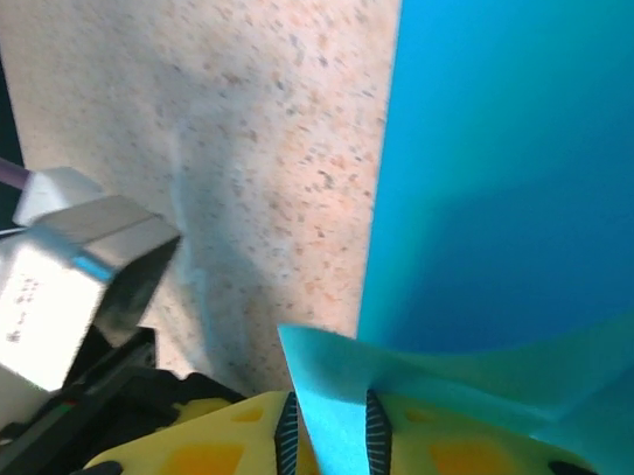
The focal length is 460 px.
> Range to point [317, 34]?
11.0 centimetres.
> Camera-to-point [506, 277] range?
8.5 centimetres.
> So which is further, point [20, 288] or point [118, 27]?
Point [118, 27].
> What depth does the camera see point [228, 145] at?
15.4 centimetres.
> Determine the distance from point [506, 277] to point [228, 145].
10.3 centimetres.
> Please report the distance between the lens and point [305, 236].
13.2 centimetres.
